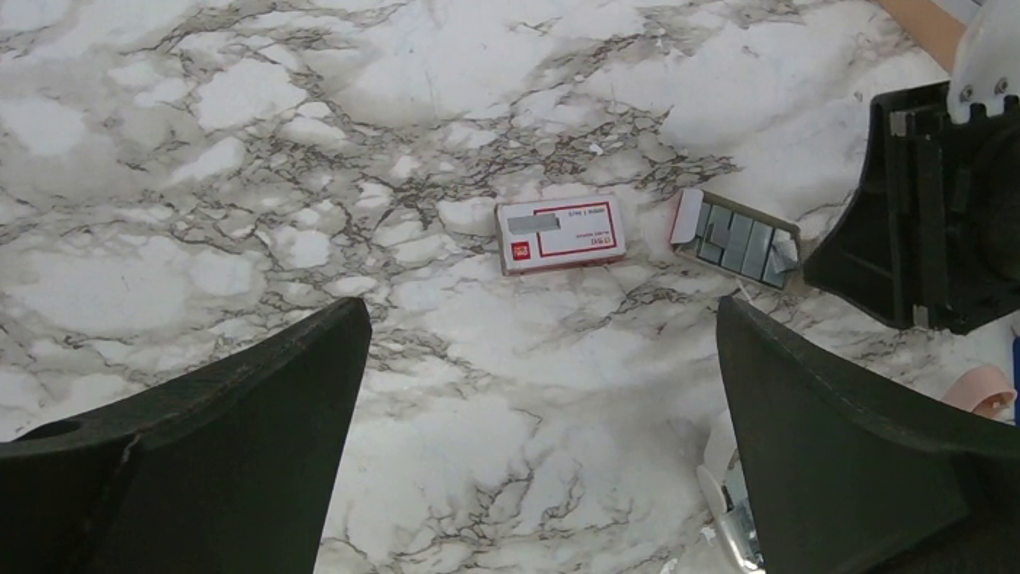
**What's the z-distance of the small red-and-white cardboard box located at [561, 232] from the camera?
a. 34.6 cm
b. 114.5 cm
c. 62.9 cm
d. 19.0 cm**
a

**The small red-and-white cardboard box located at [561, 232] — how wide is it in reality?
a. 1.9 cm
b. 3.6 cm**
b

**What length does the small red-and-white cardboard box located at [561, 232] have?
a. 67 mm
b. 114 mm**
a

